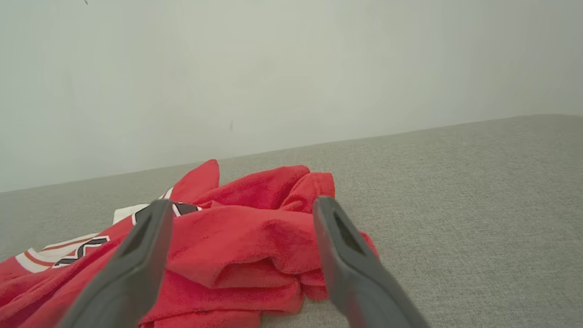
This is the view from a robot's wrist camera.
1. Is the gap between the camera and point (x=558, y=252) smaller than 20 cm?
no
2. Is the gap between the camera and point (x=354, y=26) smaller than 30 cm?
no
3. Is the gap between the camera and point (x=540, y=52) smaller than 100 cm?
yes
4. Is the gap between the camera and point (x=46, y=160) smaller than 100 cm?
yes
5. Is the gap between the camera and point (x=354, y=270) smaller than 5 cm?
no
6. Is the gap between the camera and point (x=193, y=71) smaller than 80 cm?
yes
